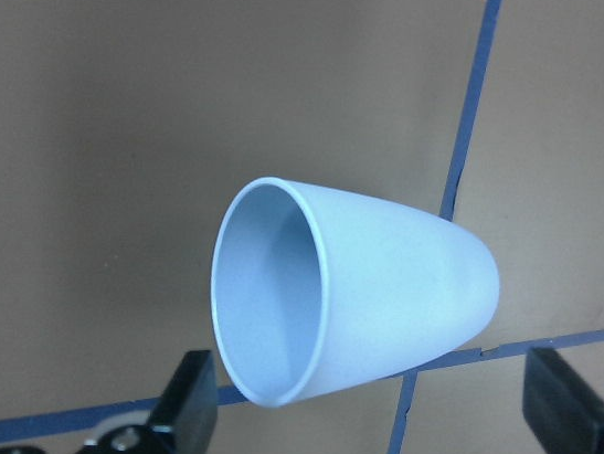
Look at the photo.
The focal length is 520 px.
camera range to the surface at (11, 77): 171 mm
camera range to the surface at (271, 136): 215 mm
camera range to the surface at (290, 330): 208 mm
camera range to the surface at (222, 78): 200 mm
